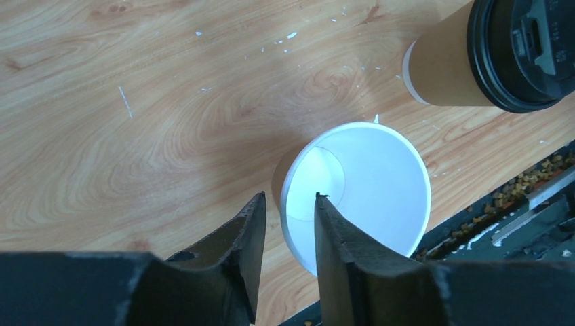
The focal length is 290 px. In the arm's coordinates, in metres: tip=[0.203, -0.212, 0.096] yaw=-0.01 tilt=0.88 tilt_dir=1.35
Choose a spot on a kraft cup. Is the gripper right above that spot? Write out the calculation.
Kraft cup: at (360, 166)
Where the gripper would land: (290, 200)
Gap right in the picture ≈ 0.066 m
Gap up in the picture ≈ 0.016 m
Picture right, in the arm's axes = (cos(yaw), sin(yaw)) = (cos(-0.01), sin(-0.01)) = (1.000, -0.010)
Picture up, in the arm's axes = (-sin(yaw), cos(yaw)) = (0.010, 1.000)
Move = gap right × picture right + gap up × picture up = 0.066 × (1.000, -0.010) + 0.016 × (0.010, 1.000) = (0.066, 0.015) m
New position = tip + move = (0.203, -0.212) + (0.066, 0.015) = (0.269, -0.197) m
Length of the move = √(0.066² + 0.015²) = 0.068 m
Lined up (within 0.02 m)? 0.068 ≥ 0.02, so no
